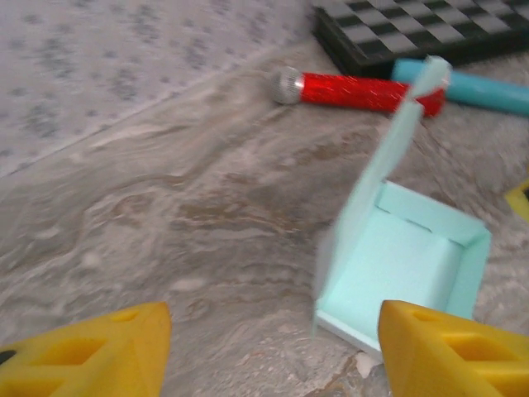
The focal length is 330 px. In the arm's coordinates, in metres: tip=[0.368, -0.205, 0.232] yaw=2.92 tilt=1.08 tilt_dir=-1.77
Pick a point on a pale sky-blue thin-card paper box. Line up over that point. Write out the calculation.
Pale sky-blue thin-card paper box: at (397, 244)
Where the gripper would land: (285, 396)
Offset right in the image ~ 0.121 m
Offset up in the image ~ 0.136 m
Image right, in the arm's axes = (cos(yaw), sin(yaw)) = (cos(2.92), sin(2.92)) = (-0.976, 0.220)
Image up, in the arm's axes = (-sin(yaw), cos(yaw)) = (-0.220, -0.976)
Move = offset right * image right + offset up * image up = 0.121 * (-0.976, 0.220) + 0.136 * (-0.220, -0.976) = (-0.148, -0.106) m
Target = tip + move = (0.368, -0.205) + (-0.148, -0.106) = (0.220, -0.311) m
Length of the move = sqrt((-0.148)**2 + (-0.106)**2) = 0.182 m
Already lined up (within 0.02 m)? 0.182 >= 0.02, so no
